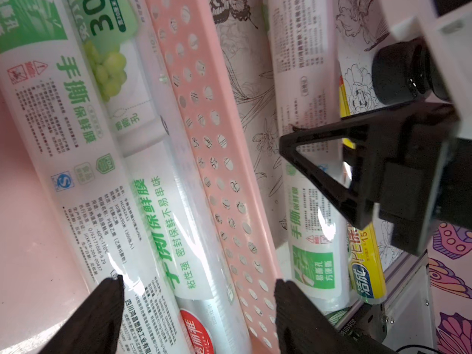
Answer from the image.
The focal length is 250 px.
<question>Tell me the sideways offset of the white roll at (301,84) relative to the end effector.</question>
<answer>right 3.1 inches</answer>
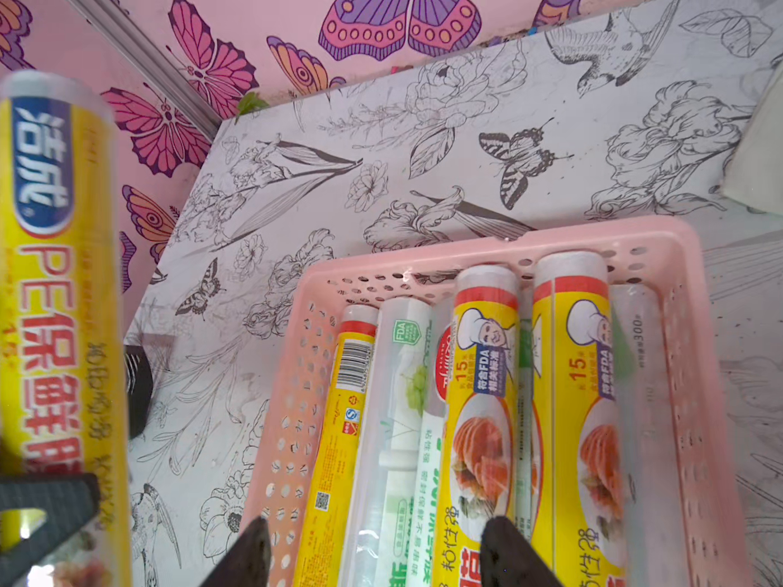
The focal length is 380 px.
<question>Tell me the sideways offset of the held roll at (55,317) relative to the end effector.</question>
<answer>left 4.4 inches</answer>
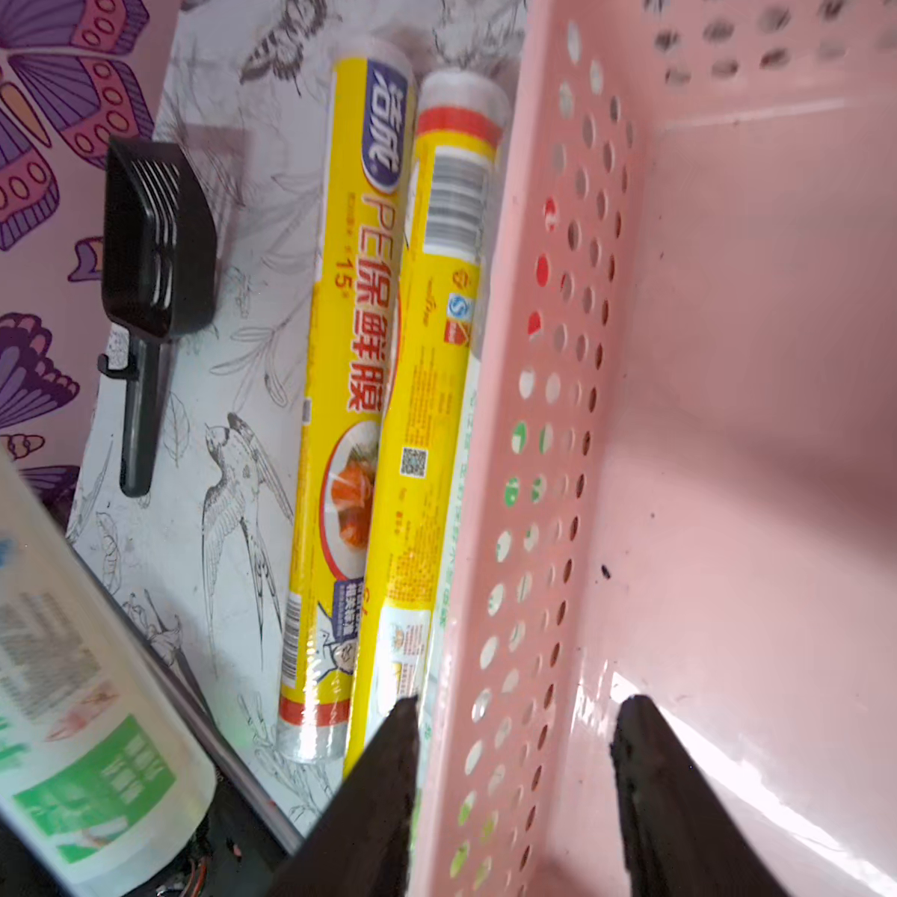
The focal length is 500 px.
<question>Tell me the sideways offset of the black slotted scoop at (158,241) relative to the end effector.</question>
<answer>left 9.1 inches</answer>
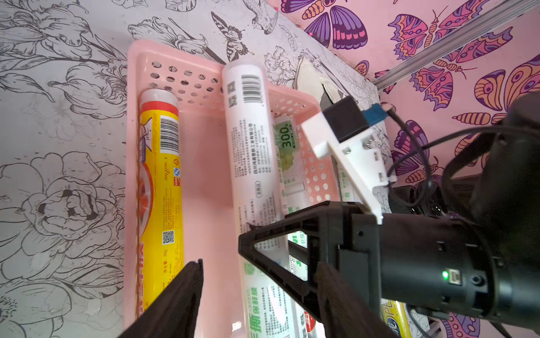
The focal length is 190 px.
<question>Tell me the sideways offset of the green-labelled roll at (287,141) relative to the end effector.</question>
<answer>right 1.6 inches</answer>
